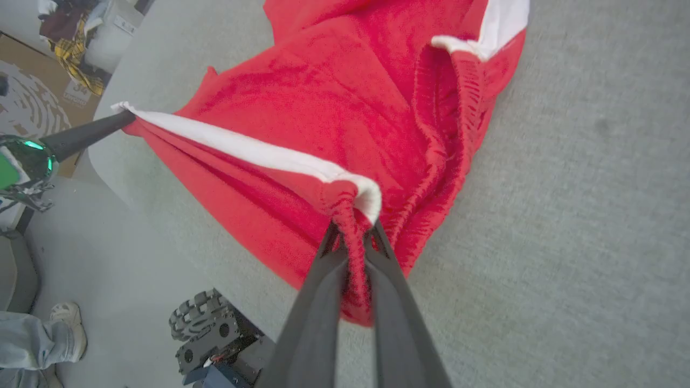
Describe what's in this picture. A wrist-camera view of a robot gripper at a red cloth with white trim on a grey surface, with another robot arm at the left and part of a person at the lower left.
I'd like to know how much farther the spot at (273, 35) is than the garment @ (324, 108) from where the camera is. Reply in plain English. The depth gap between the garment @ (324, 108) and the farther spot at (273, 35) is 0.062 metres.
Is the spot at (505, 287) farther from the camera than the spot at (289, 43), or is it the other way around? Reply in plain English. Seen from the camera, of the spot at (505, 287) and the spot at (289, 43) the further one is the spot at (289, 43).
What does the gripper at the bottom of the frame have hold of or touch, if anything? Red fabric with white trim
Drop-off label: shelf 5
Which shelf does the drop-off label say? The label says shelf 5.
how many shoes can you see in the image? One shoe is visible.
